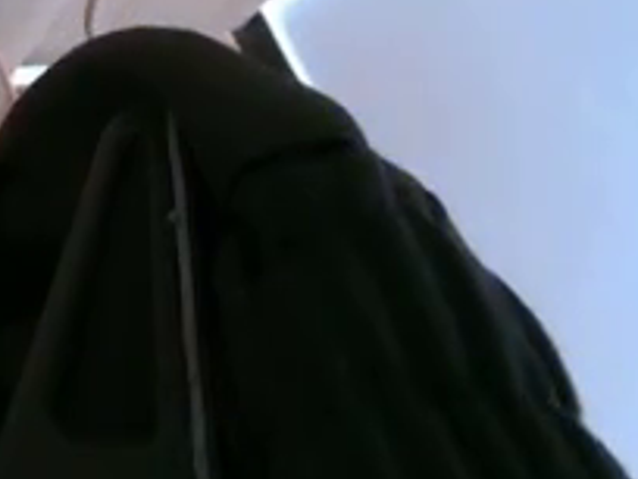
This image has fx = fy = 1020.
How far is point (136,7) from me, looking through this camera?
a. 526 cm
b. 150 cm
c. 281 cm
b

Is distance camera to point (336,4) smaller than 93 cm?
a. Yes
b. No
b

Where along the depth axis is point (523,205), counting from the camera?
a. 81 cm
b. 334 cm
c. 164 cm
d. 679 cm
c

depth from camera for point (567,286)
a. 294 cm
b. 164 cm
b

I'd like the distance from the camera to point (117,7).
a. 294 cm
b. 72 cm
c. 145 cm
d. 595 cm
c

